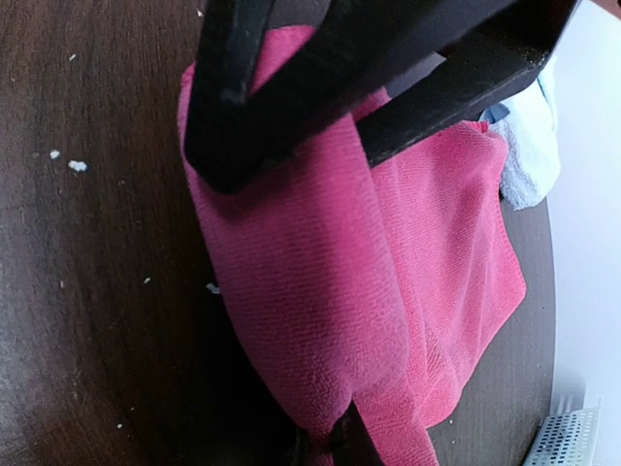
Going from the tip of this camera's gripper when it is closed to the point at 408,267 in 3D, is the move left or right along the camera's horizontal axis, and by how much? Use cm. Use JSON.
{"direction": "right", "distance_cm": 3.2}

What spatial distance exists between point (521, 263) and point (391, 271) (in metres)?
0.294

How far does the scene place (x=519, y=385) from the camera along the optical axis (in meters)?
0.290

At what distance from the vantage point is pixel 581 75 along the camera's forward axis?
1.163 feet

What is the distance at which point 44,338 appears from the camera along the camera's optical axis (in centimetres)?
5.7

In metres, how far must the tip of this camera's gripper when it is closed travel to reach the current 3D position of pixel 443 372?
0.066

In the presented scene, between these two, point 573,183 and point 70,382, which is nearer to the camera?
point 70,382

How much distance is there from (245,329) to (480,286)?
0.147 metres

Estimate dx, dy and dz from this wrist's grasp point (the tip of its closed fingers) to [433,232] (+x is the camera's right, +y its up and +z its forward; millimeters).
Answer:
(51, 54, 50)

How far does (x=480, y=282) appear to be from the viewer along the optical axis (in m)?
0.170

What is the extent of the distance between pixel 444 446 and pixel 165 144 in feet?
0.739

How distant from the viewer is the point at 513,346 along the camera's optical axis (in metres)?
0.270

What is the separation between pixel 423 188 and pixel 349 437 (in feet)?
0.350

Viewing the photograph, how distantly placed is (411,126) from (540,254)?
1.352ft

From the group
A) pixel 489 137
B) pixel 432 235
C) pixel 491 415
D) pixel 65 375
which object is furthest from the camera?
pixel 491 415

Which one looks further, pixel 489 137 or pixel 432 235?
pixel 489 137

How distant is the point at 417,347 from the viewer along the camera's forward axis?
11.2cm

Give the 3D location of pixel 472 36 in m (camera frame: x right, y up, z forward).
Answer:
(0.041, 0.051, 0.069)

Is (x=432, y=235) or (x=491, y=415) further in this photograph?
(x=491, y=415)

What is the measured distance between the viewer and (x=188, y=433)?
0.256ft

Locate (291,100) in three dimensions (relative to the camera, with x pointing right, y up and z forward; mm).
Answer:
(-4, 19, 46)

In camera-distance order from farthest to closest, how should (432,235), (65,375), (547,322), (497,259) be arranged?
(547,322) → (497,259) → (432,235) → (65,375)

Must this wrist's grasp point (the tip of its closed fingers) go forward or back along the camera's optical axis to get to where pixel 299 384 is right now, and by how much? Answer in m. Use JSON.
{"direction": "back", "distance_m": 0.024}

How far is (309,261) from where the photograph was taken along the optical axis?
0.219 feet

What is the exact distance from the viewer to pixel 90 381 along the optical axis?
6.3 cm

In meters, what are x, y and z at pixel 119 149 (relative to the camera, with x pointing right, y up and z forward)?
(-0.052, 0.022, 0.074)
